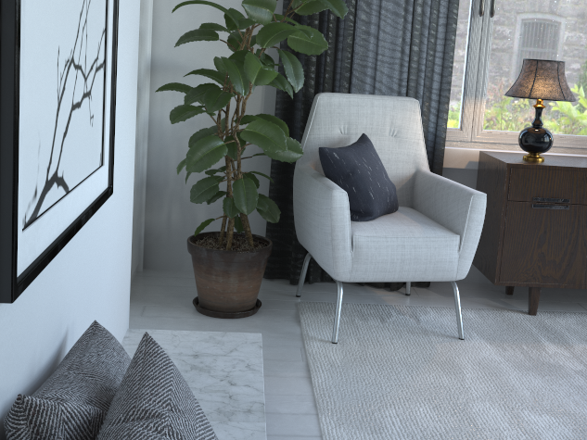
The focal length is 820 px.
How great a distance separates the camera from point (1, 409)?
113 cm

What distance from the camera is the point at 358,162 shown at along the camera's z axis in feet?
9.61

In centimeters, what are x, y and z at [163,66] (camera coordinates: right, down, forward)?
(-54, -64, 342)

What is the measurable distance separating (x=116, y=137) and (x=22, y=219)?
897 mm

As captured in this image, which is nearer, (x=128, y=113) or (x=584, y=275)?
(x=128, y=113)

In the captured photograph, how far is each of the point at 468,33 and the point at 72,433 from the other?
278cm

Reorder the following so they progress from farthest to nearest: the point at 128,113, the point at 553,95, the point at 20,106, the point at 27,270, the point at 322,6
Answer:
1. the point at 553,95
2. the point at 322,6
3. the point at 128,113
4. the point at 27,270
5. the point at 20,106

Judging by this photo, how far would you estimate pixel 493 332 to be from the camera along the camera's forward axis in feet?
9.92

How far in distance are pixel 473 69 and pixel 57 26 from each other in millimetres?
2553

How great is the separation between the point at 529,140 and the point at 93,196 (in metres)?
2.04

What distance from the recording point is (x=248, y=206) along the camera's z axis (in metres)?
2.82

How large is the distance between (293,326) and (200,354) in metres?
0.77

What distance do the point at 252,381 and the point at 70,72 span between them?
1.03m

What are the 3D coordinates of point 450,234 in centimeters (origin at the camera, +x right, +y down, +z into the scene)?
(55, 5, 285)

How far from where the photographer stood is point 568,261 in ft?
10.4

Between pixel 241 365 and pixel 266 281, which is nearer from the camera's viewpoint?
pixel 241 365

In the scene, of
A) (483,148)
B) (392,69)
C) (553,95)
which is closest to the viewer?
(553,95)

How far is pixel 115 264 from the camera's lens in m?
2.09

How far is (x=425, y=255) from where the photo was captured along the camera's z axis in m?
2.82

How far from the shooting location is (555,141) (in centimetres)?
357

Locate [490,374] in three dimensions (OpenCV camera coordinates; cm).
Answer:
(62, 49, 260)

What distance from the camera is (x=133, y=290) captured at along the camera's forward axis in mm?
3284

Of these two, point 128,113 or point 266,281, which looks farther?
point 266,281
